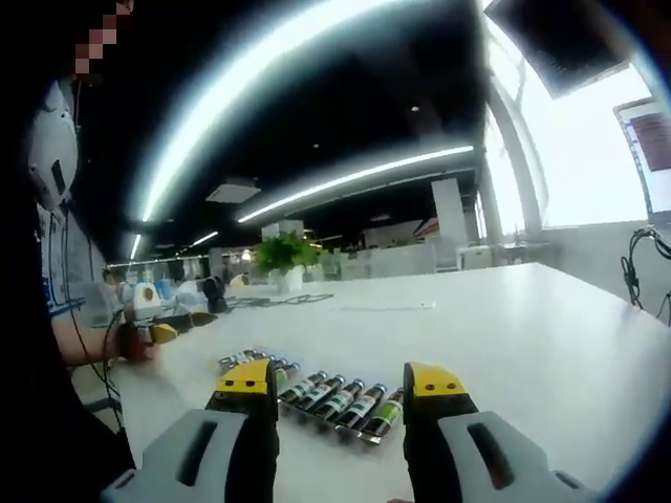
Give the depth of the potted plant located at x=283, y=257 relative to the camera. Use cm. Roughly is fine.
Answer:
Approximately 104 centimeters.
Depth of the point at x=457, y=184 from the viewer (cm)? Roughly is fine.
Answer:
About 468 centimeters from the camera.
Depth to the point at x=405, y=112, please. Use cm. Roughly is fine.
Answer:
The point at x=405, y=112 sits about 256 centimeters away.
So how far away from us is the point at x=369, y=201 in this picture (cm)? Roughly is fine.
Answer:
550 centimeters from the camera.
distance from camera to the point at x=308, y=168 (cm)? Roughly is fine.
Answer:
The point at x=308, y=168 sits about 382 centimeters away.
